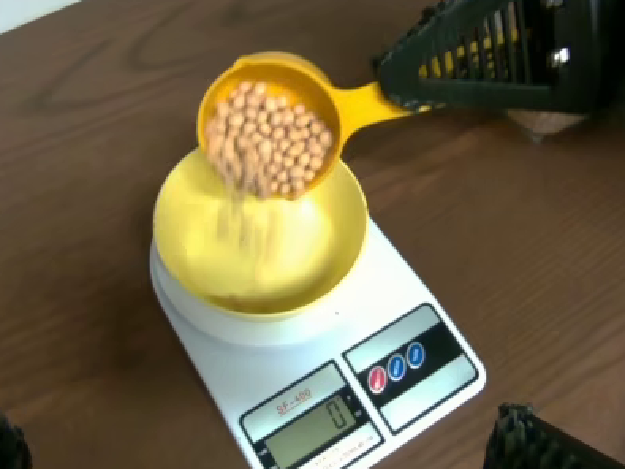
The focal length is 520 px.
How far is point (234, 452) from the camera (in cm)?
30.8
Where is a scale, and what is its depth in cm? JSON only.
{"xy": [334, 379], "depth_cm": 30.8}
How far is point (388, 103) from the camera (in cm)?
21.0
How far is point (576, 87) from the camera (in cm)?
18.4
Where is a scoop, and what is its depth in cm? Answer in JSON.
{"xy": [358, 108], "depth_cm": 21.3}
